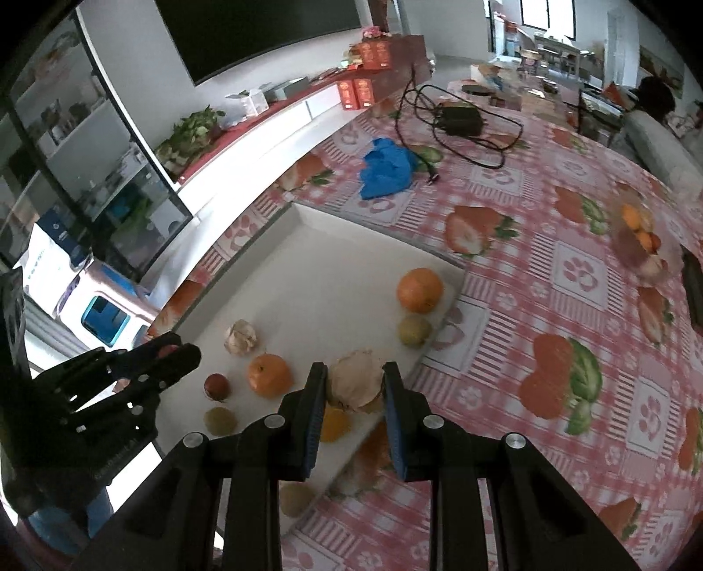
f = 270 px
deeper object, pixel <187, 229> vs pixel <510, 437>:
pixel <187, 229>
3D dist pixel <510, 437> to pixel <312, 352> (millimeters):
182
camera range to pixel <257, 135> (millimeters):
1394
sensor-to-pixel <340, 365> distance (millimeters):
117
